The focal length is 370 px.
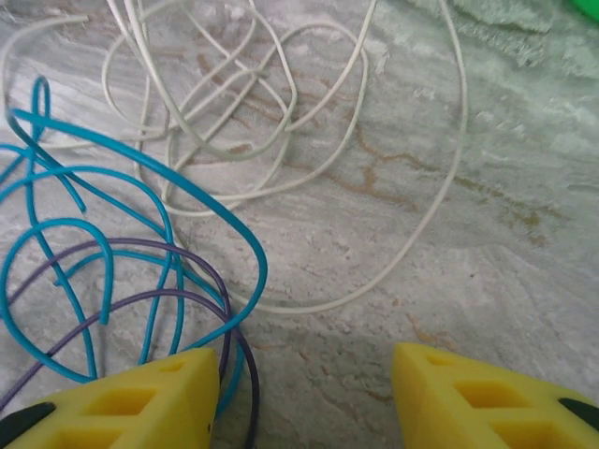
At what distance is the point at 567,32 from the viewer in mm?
137

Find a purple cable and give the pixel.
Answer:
(150, 296)

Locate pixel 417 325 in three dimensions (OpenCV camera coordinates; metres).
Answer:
(0.033, 0.029, 0.103)

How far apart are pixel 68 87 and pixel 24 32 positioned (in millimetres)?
43

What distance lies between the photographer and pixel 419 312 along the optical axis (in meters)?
0.104

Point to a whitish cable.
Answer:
[461,130]

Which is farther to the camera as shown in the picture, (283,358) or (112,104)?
(112,104)

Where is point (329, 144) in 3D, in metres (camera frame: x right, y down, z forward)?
(0.010, -0.028, 0.127)

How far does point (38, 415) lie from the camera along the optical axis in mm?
61

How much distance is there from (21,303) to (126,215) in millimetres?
42

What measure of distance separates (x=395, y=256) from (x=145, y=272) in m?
0.078

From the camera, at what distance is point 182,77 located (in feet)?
0.471

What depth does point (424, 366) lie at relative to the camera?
7.6 centimetres

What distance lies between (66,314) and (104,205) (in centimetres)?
3.7

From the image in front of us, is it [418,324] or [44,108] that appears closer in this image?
[418,324]

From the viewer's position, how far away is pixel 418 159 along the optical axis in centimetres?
12.2

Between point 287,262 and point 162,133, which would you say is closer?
point 287,262

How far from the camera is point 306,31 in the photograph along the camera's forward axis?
147 mm

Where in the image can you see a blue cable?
(186, 186)

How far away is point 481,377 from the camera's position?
0.071 m
